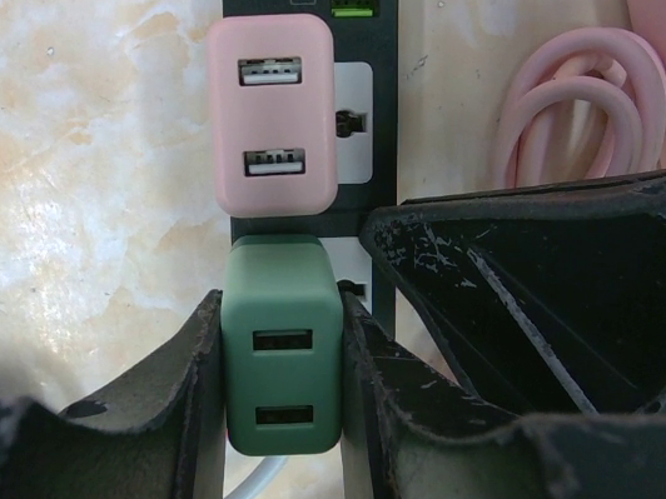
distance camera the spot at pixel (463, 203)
The camera is 0.123 m from the spot at pixel (463, 203).
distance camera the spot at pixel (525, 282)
The camera is 0.116 m from the spot at pixel (525, 282).
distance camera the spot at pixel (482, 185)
The camera is 0.190 m from the spot at pixel (482, 185).
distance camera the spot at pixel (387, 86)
The camera is 0.150 m from the spot at pixel (387, 86).
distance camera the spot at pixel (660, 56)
The camera is 0.173 m from the spot at pixel (660, 56).
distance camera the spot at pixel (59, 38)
The camera is 0.166 m from the spot at pixel (59, 38).
